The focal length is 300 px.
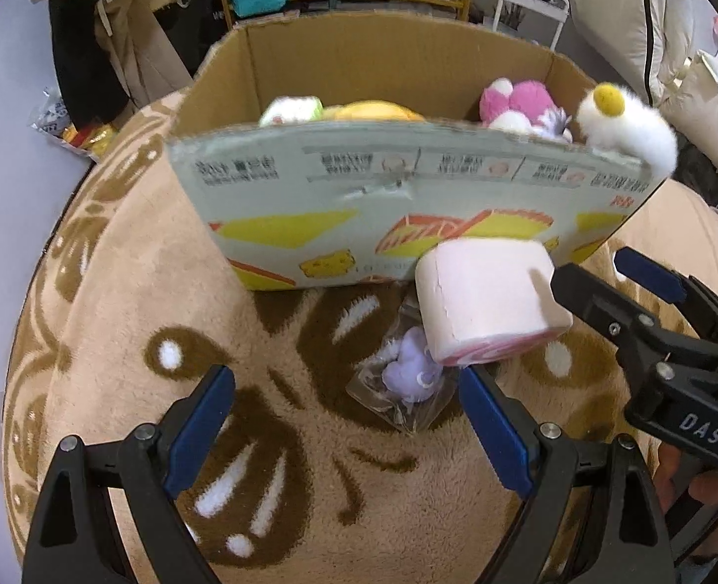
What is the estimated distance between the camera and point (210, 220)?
10.5 centimetres

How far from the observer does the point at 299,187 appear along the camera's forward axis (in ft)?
0.315

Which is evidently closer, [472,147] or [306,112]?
[472,147]

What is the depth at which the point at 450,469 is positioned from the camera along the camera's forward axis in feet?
0.474

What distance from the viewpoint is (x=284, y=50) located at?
0.499ft

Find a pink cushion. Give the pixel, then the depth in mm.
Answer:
[488, 303], 123 mm

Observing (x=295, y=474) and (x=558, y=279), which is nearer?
(x=558, y=279)

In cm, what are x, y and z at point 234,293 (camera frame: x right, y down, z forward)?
(-7.4, 0.1, 17.1)

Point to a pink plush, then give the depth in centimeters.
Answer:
[515,98], 17.3 centimeters

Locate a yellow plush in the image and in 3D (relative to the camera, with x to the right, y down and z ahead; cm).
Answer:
[377,110], at (1.3, -11.7, 17.3)

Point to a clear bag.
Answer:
(409, 375)

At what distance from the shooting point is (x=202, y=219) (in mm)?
104

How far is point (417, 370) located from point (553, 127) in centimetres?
14.6

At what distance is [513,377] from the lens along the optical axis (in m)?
0.167

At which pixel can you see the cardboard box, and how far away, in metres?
(401, 199), 0.108 metres

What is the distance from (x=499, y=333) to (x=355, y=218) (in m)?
0.076

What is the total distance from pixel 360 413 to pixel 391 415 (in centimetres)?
1.7

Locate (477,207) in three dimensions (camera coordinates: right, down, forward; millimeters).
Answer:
(49, -34, 117)

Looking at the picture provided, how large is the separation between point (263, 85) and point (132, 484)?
0.767ft

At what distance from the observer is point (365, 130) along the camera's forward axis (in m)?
0.076

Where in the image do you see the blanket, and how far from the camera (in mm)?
(120, 308), 167 mm

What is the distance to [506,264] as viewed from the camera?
0.430ft

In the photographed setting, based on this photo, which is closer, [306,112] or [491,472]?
[306,112]
